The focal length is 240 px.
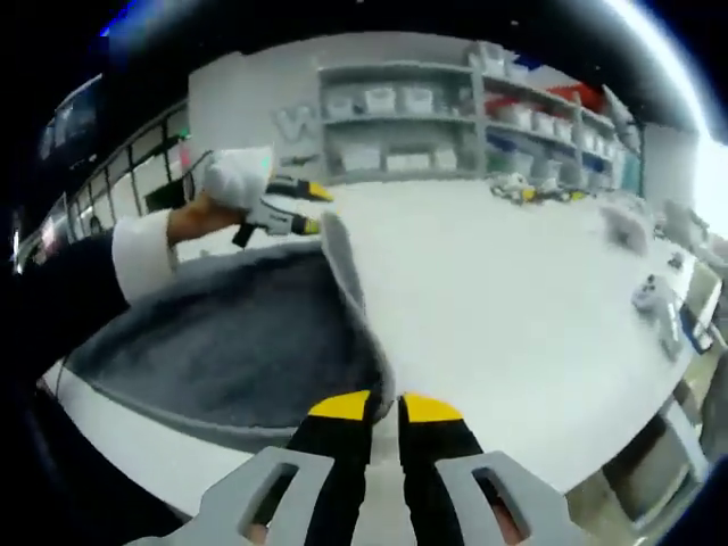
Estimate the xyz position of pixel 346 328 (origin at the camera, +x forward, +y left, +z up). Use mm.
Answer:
(199, 28, -38)

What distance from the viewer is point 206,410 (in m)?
0.124

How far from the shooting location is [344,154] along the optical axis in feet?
7.003

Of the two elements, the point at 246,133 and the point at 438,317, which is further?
the point at 246,133

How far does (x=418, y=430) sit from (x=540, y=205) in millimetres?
811

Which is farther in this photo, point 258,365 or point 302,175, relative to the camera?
point 302,175

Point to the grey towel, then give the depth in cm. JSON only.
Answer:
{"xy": [226, 353], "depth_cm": 17.5}

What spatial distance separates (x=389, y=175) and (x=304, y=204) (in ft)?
5.821

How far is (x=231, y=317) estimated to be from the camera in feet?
0.722

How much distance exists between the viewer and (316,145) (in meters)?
2.381

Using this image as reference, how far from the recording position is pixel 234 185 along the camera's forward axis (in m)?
0.199

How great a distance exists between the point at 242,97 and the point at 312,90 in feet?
2.799

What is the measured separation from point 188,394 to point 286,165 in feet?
9.483

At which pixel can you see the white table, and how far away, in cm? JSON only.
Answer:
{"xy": [512, 296], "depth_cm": 23.6}

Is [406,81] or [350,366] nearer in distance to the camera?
[350,366]

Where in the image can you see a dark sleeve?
[56, 284]

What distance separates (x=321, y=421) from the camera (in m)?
0.078

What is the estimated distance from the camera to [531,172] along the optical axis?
7.419 feet

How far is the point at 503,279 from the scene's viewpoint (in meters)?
0.268

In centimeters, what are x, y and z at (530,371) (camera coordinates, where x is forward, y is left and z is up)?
(15.1, -11.6, -6.8)
